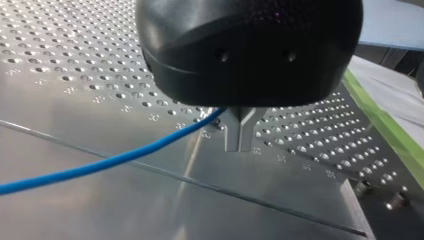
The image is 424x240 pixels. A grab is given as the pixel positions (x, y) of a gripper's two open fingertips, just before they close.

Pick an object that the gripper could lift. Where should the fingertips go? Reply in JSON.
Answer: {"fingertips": [[123, 128], [160, 187]]}

